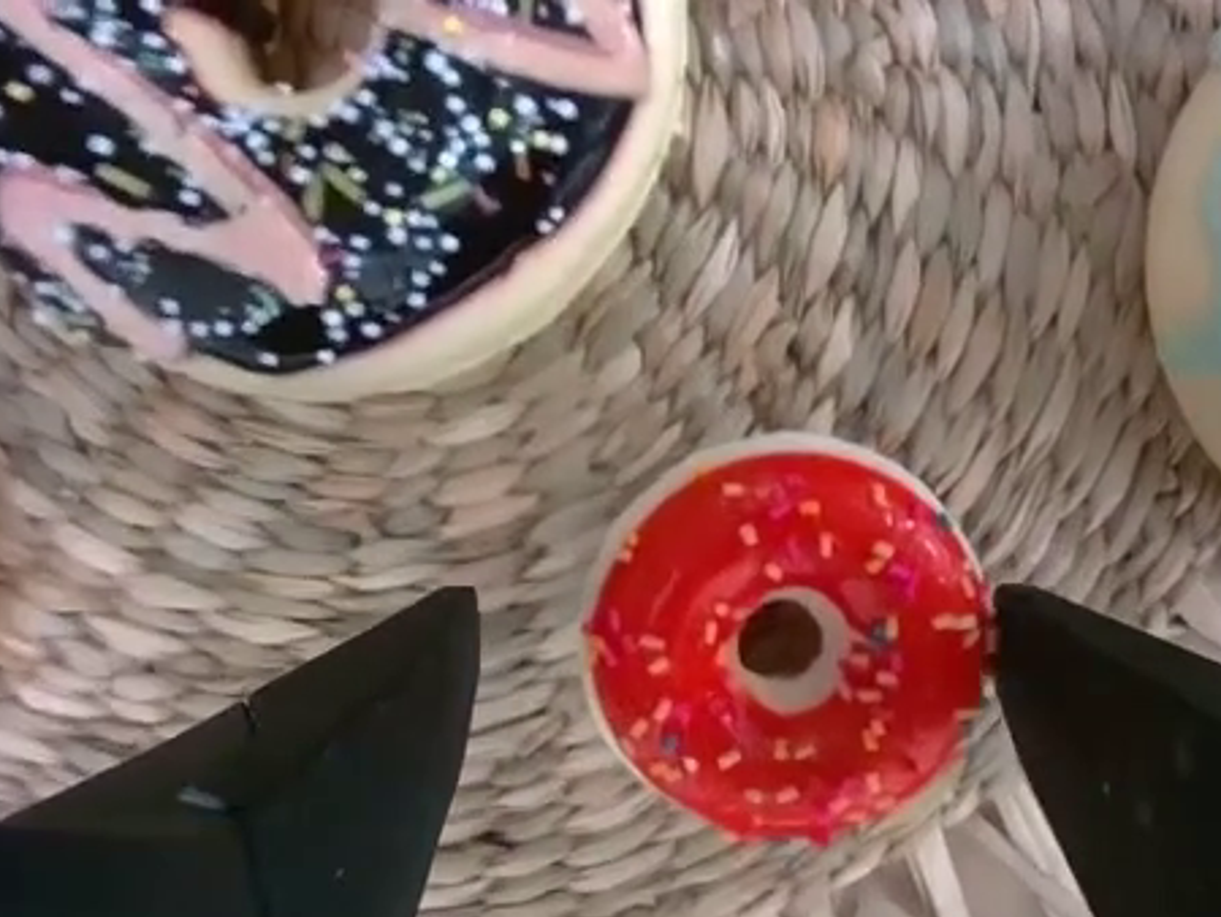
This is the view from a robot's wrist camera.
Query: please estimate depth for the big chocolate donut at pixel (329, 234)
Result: Somewhere near 8.5cm.
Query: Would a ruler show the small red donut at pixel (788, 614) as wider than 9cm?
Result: no
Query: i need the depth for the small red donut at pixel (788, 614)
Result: Its depth is about 10.9cm.
